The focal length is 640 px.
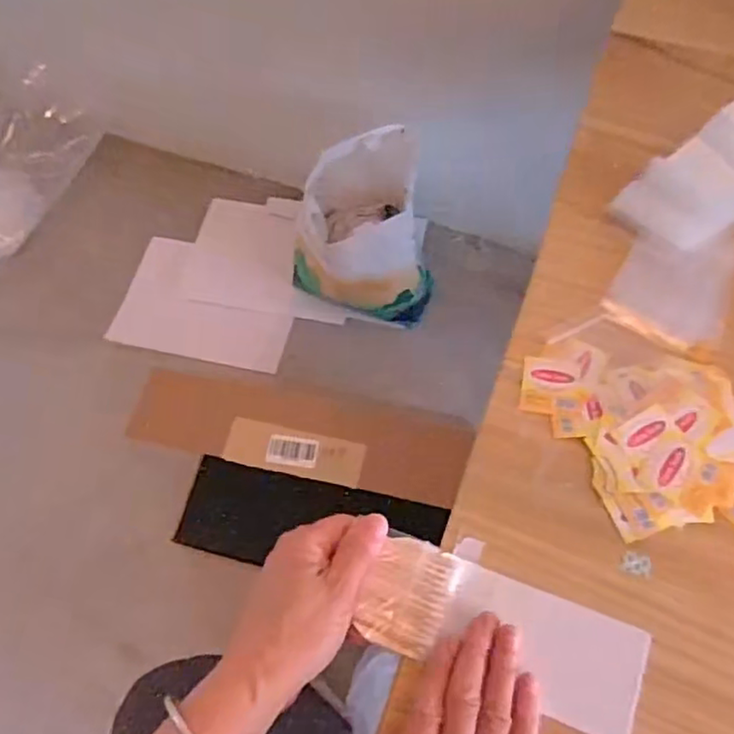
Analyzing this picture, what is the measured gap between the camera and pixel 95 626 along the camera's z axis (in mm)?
1030

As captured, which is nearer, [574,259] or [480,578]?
[480,578]

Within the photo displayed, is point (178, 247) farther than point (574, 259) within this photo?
Yes

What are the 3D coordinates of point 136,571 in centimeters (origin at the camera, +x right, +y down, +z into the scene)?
(-38.9, 34.4, 107.3)

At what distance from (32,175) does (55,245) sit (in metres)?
0.166

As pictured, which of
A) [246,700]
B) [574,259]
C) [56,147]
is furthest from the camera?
[56,147]

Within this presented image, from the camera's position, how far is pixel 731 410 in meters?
0.435

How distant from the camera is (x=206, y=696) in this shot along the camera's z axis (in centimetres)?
32.3

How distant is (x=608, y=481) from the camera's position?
1.389ft

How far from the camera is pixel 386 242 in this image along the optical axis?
0.955 metres

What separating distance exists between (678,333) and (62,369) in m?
1.600

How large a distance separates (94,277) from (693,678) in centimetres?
153.3

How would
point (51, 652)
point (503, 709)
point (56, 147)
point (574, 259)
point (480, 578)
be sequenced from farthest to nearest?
point (56, 147) → point (51, 652) → point (574, 259) → point (480, 578) → point (503, 709)

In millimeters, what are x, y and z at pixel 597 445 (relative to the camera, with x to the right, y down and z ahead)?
(156, 53, 431)

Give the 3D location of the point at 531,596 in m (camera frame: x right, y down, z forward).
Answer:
(0.104, 0.144, 0.402)

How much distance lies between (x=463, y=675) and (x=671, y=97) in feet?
1.703

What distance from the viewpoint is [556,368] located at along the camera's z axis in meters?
0.461

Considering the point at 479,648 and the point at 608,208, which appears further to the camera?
the point at 608,208

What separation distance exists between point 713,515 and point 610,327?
14.5 centimetres

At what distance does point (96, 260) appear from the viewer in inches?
61.32

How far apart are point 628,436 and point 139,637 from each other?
0.919m

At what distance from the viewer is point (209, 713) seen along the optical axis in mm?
315

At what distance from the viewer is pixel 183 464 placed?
3.690 feet
